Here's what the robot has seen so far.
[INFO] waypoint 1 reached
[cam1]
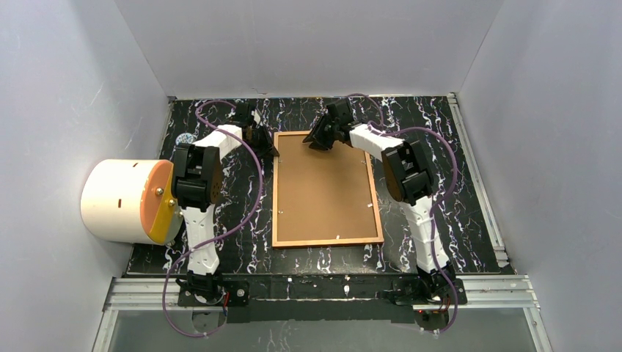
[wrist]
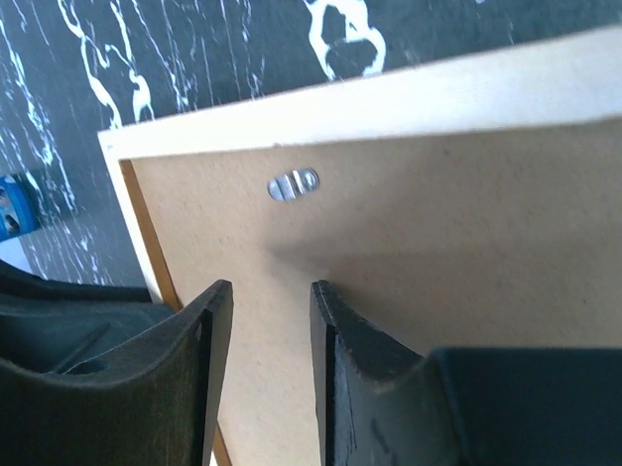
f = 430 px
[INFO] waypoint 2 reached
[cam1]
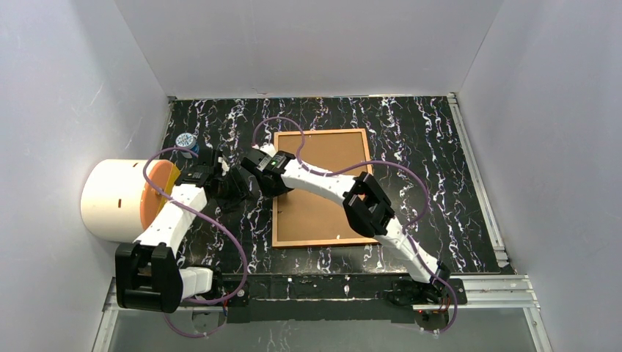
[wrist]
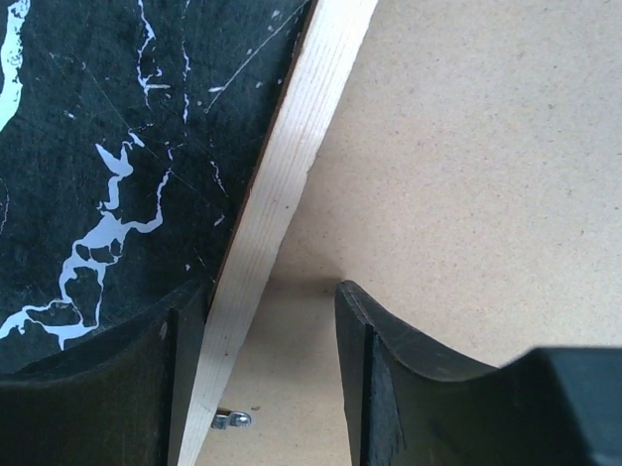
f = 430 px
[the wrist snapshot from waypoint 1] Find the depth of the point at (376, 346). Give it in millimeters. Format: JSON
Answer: {"result_mm": 87}
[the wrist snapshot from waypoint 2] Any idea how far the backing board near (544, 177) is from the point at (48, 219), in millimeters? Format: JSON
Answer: {"result_mm": 169}
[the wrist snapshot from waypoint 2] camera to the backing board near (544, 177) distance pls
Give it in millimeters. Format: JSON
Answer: {"result_mm": 147}
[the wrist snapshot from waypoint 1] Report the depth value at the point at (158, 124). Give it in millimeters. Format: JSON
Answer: {"result_mm": 169}
